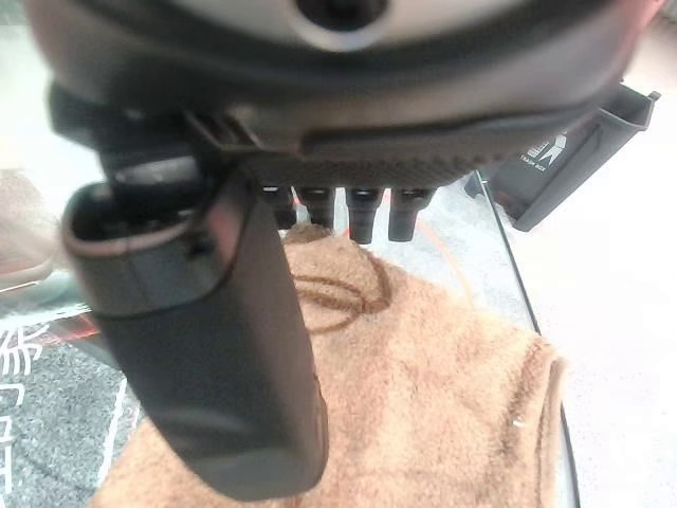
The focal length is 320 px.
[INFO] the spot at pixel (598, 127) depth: 55 cm
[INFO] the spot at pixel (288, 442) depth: 7 cm
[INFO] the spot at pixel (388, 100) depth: 5 cm
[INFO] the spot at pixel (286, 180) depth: 8 cm
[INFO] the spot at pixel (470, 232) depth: 75 cm
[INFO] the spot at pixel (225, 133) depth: 5 cm
